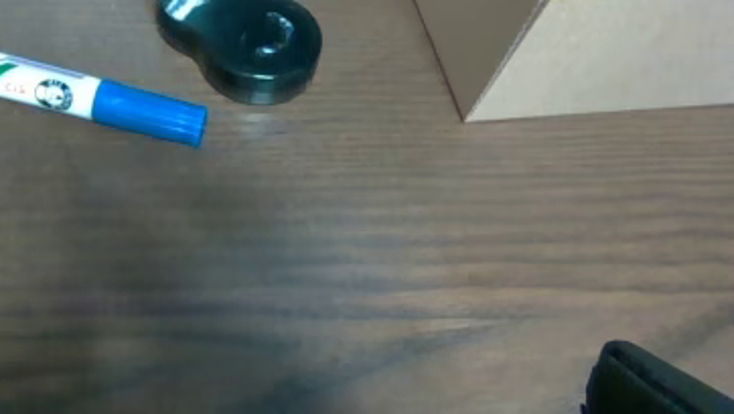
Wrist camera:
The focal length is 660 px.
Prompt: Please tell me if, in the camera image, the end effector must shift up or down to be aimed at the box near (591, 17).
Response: It has to go up to point at the box near (591, 17).

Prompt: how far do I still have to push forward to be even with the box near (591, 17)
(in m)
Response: Roughly 0.135m.

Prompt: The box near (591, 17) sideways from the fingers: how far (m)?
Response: Roughly 0.100m right.

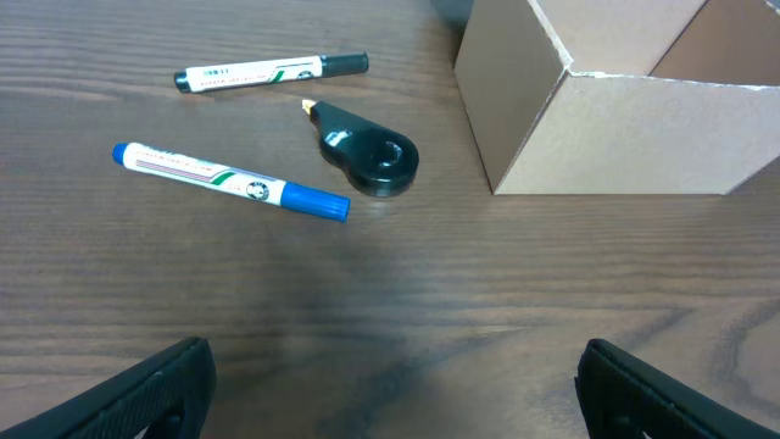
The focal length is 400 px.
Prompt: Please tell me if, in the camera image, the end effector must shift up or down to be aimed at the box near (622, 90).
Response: It has to go up to point at the box near (622, 90).

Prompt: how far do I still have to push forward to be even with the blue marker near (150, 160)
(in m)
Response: Roughly 0.146m.

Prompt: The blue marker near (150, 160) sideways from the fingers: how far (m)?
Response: Roughly 0.138m left.

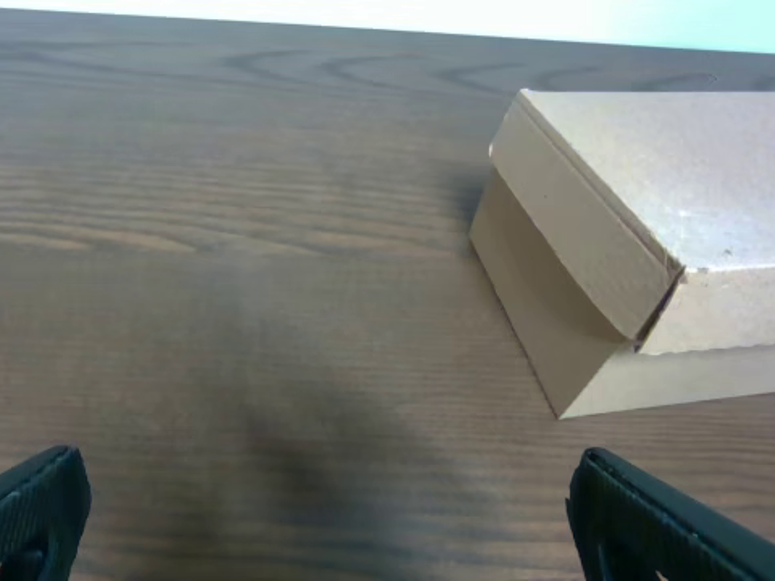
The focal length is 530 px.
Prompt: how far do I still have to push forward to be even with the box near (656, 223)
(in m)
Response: Roughly 0.115m.

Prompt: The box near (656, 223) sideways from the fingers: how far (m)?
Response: Roughly 0.124m right.

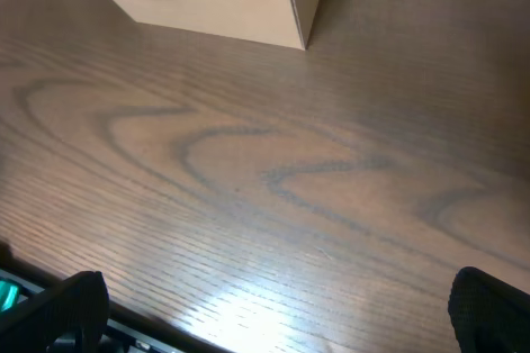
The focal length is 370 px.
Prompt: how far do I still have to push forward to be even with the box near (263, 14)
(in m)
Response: Roughly 0.253m.

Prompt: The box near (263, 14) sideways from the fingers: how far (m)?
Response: Roughly 0.011m left.

